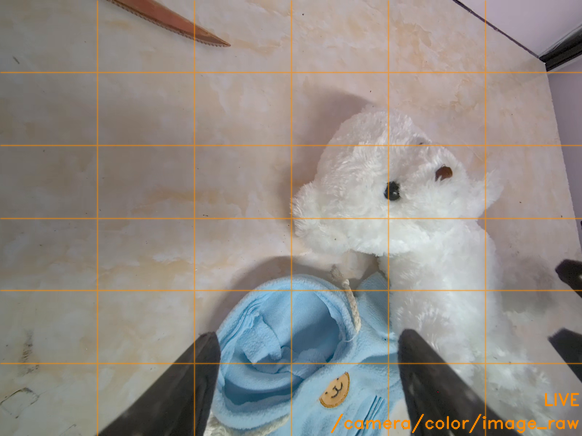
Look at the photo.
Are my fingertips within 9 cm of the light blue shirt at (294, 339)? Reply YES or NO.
NO
